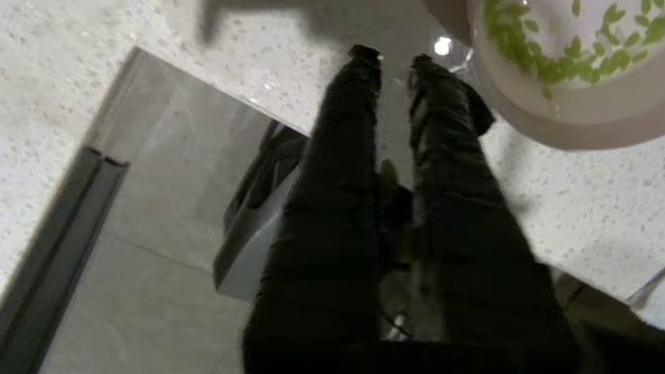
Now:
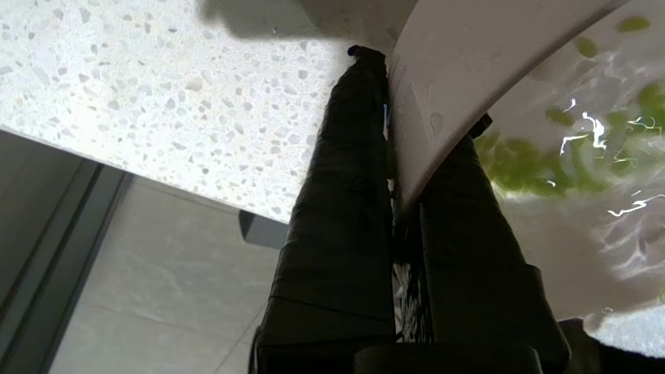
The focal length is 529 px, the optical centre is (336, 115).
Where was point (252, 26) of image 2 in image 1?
[457, 32]
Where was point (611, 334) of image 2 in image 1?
[653, 312]
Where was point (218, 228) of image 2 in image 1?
[177, 284]
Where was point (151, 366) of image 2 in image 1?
out of view
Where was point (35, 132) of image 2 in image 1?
[263, 103]
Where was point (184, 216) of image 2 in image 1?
[144, 268]
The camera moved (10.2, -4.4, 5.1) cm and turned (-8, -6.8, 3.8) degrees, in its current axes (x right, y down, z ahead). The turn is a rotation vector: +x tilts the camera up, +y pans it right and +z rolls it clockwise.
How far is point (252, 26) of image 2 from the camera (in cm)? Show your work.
In image 1: (457, 32)
Lens distortion: small
Without the rotation = (457, 32) rotated by (8, 6.8, -3.8) degrees = (522, -61)
Parallax in x = 522 − 252 = 270 px
Pixels from centre = 522 − 336 = 186 px
Depth = (focal length × move right − pixels from centre × move ahead) ÷ parallax = (529 × 10.2 − 186 × 5.1) ÷ 270 = (5395.8 − 948.6) ÷ 270 = 4447.2 ÷ 270 = 16.5 cm
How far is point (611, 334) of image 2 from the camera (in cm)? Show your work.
In image 1: (653, 312)
Lens distortion: small
Without the rotation = (653, 312) rotated by (8, 6.8, -3.8) degrees = (741, 220)
Parallax in x = 741 − 611 = 130 px
Pixels from centre = 741 − 336 = 405 px
Depth = (focal length × move right − pixels from centre × move ahead) ÷ parallax = (529 × 10.2 − 405 × 5.1) ÷ 130 = (5395.8 − 2065.5) ÷ 130 = 3330.3 ÷ 130 = 25.6 cm
